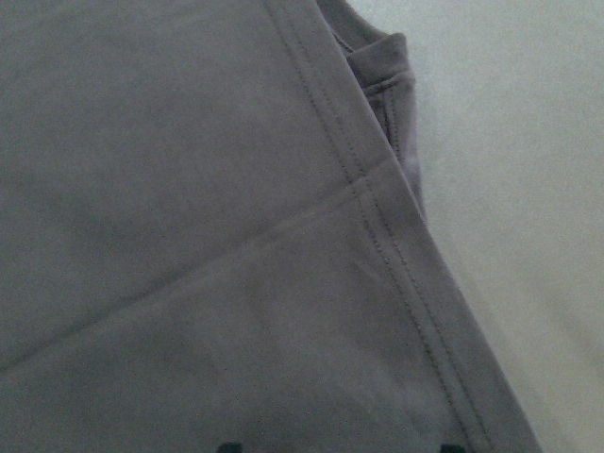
Say the depth of pixel (152, 270). (in centimetres) Reply in plain English. Pixel (152, 270) is at a depth of 18.1 cm.
Pixel (520, 158) from pixel (152, 270), distance? (in centimetres) Reply in plain English. The distance separating pixel (520, 158) and pixel (152, 270) is roughly 15.8 cm.
How much distance separates the camera from pixel (580, 219)? (in centimetres) Reply in plain English. The range from the camera to pixel (580, 219) is 16.9 cm.
Compute the norm of the vector from pixel (389, 284) to pixel (271, 286). (in centimetres) Reply in plain English. Pixel (271, 286) lies at a distance from pixel (389, 284) of about 4.6 cm.
